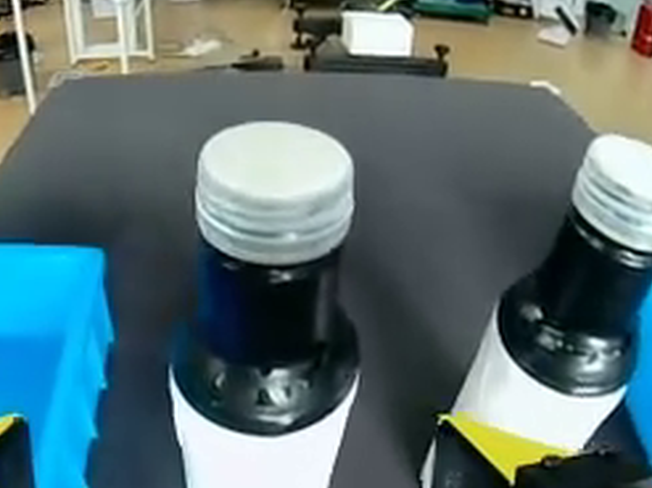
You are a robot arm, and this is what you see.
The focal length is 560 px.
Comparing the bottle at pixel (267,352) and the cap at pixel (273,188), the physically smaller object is the cap.
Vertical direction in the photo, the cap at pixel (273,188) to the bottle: down.
